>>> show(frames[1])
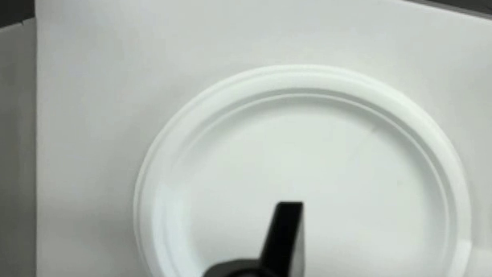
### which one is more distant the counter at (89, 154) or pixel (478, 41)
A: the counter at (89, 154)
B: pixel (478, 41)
A

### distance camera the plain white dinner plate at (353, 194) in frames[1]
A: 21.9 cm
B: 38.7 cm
B

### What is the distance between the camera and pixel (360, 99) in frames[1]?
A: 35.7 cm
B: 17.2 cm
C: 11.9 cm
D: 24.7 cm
A

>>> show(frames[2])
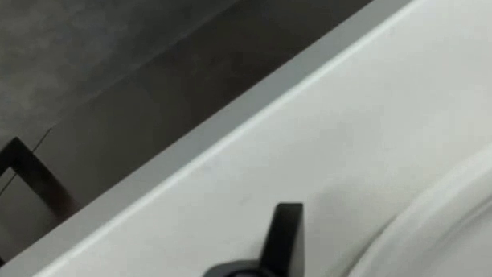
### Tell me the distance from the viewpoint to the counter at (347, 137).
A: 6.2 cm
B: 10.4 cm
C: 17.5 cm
C

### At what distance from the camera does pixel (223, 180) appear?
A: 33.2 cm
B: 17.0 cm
B

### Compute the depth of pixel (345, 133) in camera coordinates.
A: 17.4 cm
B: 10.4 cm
A

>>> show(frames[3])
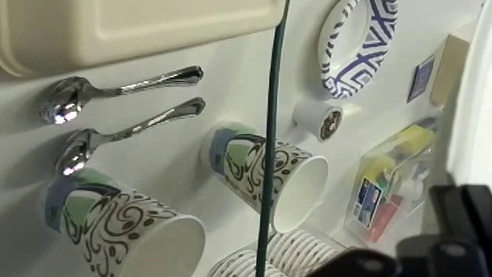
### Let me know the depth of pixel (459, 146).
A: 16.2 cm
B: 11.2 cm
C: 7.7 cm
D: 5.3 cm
A

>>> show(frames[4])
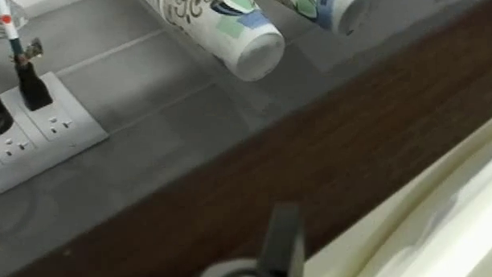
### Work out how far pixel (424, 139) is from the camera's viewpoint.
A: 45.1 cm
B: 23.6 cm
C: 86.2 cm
B

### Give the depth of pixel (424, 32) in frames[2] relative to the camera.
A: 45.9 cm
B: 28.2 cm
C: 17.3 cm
C

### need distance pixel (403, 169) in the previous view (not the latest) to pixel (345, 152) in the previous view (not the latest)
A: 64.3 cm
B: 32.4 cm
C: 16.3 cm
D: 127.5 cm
C

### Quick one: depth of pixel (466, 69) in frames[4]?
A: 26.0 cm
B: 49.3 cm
A

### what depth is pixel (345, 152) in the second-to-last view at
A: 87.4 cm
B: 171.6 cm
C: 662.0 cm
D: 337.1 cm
A

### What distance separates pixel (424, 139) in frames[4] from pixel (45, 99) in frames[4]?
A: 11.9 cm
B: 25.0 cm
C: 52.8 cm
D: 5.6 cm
C

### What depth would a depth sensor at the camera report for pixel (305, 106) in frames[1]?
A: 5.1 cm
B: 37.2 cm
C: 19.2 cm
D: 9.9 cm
B

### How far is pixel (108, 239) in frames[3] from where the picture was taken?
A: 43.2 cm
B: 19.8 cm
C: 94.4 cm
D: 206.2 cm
A

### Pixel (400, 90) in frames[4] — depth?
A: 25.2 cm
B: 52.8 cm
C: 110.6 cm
A

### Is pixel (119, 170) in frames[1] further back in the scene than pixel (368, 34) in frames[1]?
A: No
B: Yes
B

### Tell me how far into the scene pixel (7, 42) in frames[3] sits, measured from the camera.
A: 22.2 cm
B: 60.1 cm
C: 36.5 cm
C

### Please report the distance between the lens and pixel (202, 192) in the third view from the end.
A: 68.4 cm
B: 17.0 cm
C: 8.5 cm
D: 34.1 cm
B

